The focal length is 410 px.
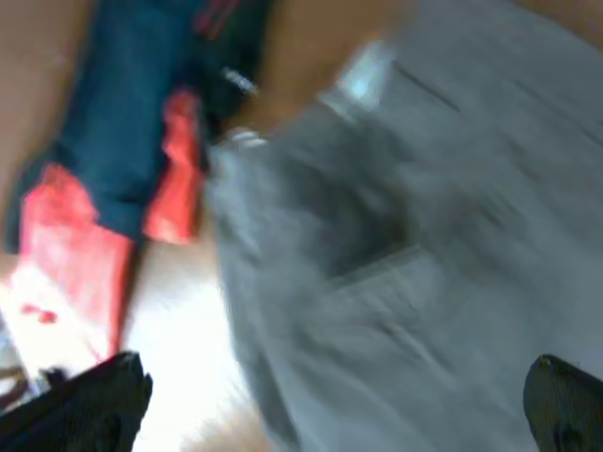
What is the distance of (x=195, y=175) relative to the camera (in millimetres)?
411

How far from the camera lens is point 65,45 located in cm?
63.1

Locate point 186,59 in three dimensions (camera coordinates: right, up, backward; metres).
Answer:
(-0.107, 0.156, -0.390)

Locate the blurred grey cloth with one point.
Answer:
(478, 226)

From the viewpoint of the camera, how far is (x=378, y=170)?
0.26 m

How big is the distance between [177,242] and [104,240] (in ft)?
0.33

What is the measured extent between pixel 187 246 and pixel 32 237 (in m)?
0.27

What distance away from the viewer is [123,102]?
16.90 inches

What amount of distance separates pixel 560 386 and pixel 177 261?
0.39m

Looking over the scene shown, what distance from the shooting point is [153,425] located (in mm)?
408

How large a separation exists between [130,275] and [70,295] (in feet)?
0.32

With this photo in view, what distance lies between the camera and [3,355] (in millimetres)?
2202

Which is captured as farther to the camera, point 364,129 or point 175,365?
point 175,365

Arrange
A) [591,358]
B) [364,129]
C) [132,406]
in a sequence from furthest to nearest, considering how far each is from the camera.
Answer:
1. [364,129]
2. [591,358]
3. [132,406]

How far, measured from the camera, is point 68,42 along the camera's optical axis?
62.9cm

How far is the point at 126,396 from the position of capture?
9.0 centimetres

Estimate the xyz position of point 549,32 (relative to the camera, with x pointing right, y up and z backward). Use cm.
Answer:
(15.6, 12.2, -24.2)

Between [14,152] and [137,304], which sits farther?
[14,152]
